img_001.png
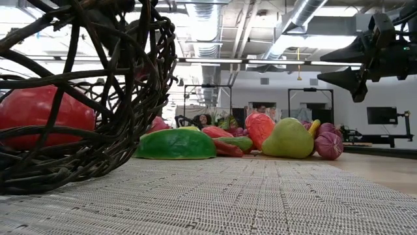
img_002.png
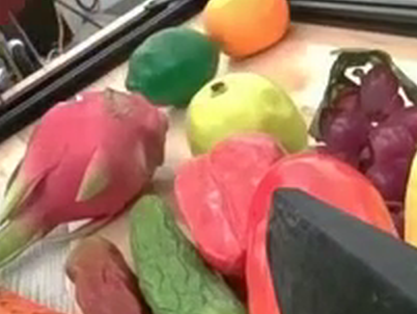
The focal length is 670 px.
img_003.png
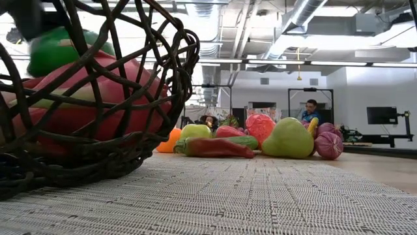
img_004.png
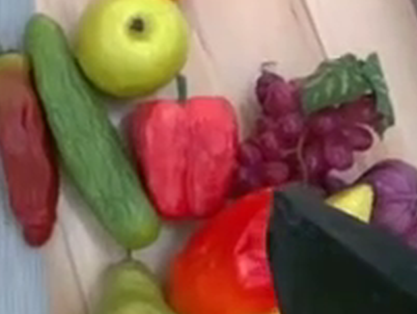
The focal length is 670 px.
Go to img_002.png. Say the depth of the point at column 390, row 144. approximately 32.6 centimetres
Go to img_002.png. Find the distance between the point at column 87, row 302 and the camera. approximately 36.9 centimetres
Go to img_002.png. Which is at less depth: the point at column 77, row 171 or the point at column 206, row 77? the point at column 77, row 171
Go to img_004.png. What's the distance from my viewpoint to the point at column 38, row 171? approximately 41.4 centimetres
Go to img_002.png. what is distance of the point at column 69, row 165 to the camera approximately 46.2 centimetres
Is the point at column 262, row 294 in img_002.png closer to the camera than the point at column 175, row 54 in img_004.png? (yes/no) yes
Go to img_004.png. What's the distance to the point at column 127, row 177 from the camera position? approximately 42.7 centimetres
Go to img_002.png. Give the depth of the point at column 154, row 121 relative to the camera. approximately 50.6 centimetres
